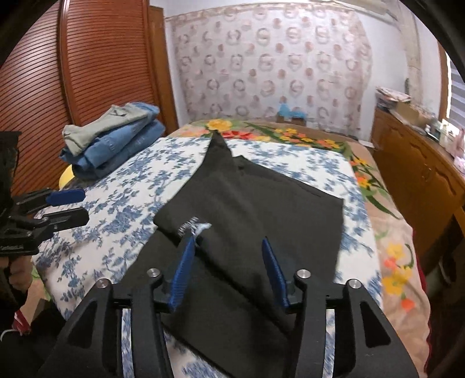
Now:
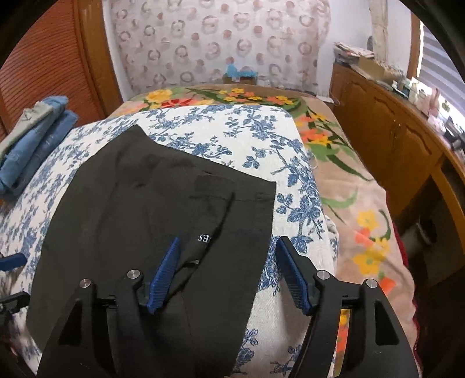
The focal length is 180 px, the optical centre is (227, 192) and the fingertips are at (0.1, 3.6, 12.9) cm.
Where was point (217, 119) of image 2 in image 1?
[300, 157]
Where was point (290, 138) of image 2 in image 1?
[349, 176]
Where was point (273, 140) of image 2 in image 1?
[339, 176]
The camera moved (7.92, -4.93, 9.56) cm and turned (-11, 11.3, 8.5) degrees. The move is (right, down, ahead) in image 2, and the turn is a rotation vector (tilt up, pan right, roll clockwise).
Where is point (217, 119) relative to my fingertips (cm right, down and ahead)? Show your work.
Match in image 1: (300, 157)
Lens distortion: too large to triangulate
Depth ≈ 24.1 cm
Right of the camera ≈ -1.5 cm
Down from the camera ≈ -10.5 cm
From the fingertips = (right, down, depth) - fingertips = (-1.5, -10.5, 24.1) - (0.1, 3.6, 12.9) = (-1.6, -14.1, 11.2) cm
Between the fingers? no
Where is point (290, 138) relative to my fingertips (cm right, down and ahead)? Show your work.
Match in image 1: (349, 176)
Lens distortion: too large to triangulate
Depth ≈ 20.5 cm
Right of the camera ≈ 7.8 cm
Down from the camera ≈ -6.7 cm
From the fingertips = (right, down, depth) - fingertips = (7.8, -6.7, 20.5) - (0.1, 3.6, 12.9) = (7.7, -10.3, 7.6) cm
Between the fingers? no
